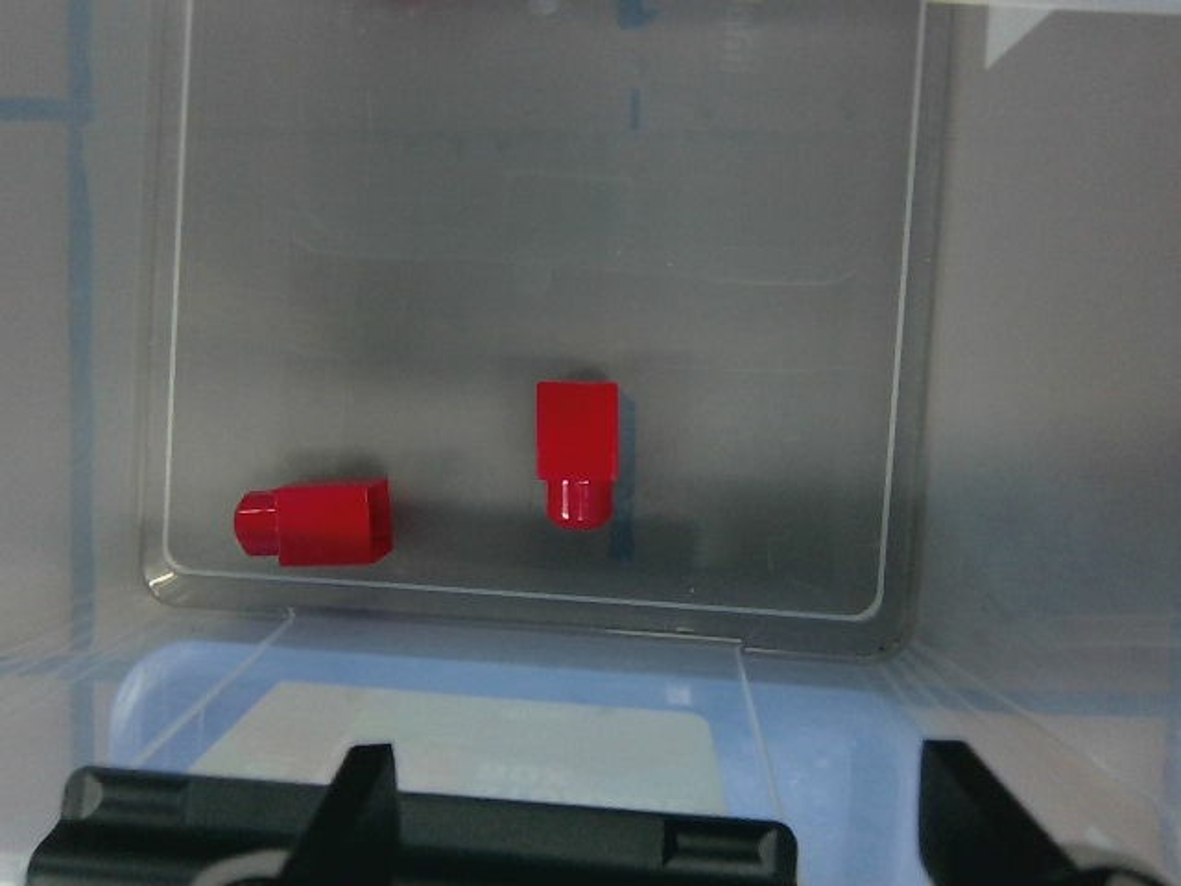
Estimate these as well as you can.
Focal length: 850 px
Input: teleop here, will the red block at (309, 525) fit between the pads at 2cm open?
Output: no
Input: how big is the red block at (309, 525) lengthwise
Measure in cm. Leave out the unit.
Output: 5.7
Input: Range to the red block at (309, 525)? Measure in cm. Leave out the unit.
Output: 31.6
